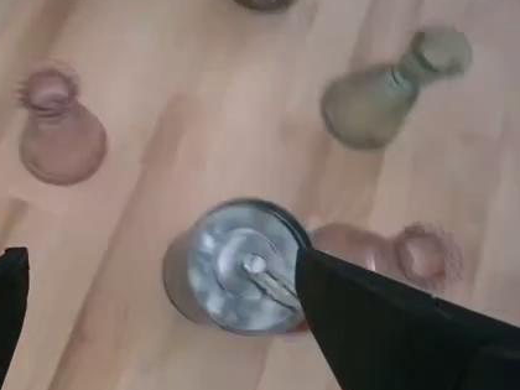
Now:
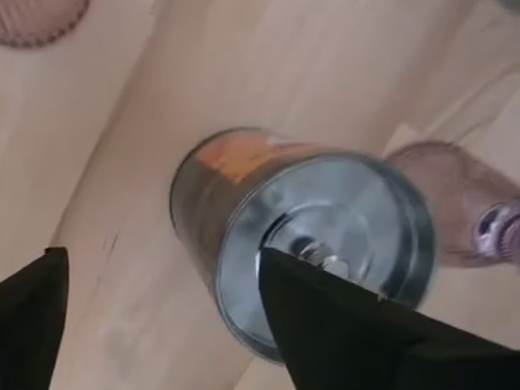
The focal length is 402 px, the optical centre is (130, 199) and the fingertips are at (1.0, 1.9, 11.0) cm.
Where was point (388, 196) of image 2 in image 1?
[282, 226]
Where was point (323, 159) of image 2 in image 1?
[235, 206]
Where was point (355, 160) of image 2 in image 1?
[254, 205]
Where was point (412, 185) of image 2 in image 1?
[293, 217]
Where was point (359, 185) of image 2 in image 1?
[263, 218]
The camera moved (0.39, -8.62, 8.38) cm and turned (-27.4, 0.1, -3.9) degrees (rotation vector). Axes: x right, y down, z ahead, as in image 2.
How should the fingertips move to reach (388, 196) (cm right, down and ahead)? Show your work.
In image 1: (282, 226)
Lens distortion: small
Without the rotation = (282, 226) rotated by (27.4, -0.1, 3.9) degrees = (298, 36)
Shift in y = 36 - 196 = -160 px
Pixels from centre = 36 - 199 = -163 px
Depth = (focal length * move down - pixels from centre * move ahead) / shift = (402 * (-8.62) - (-163) * 8.38) / (-160) = (-3465.24 - (-1365.94)) / (-160) = -2099.3 / (-160) = 13.1 cm
Right of the camera = (x - centre x) * depth / focal length = (388 - 130) * 13.1 / 402 = 8.4 cm
Down from the camera = (y - centre y) * depth / focal length = (196 - 199) * 13.1 / 402 = -0.1 cm
From the fingertips = (right, down, depth) - fingertips = (8.4, -0.1, 13.1) - (1.0, 1.9, 11.0) = (7.4, -2.0, 2.1) cm
If I closed now, would that point be between the fingertips? no
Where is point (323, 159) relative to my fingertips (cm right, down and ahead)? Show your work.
In image 1: (235, 206)
Lens distortion: small
Without the rotation = (235, 206) rotated by (27.4, -0.1, 3.9) degrees = (252, 8)
Shift in y = 8 - 159 = -151 px
Pixels from centre = 8 - 199 = -191 px
Depth = (focal length * move down - pixels from centre * move ahead) / shift = (402 * (-8.62) - (-191) * 8.38) / (-151) = (-3465.24 - (-1600.58)) / (-151) = -1864.66 / (-151) = 12.3 cm
Right of the camera = (x - centre x) * depth / focal length = (323 - 130) * 12.3 / 402 = 5.9 cm
Down from the camera = (y - centre y) * depth / focal length = (159 - 199) * 12.3 / 402 = -1.2 cm
From the fingertips = (right, down, depth) - fingertips = (5.9, -1.2, 12.3) - (1.0, 1.9, 11.0) = (4.9, -3.1, 1.3) cm
If I closed now, would that point be between the fingertips? no
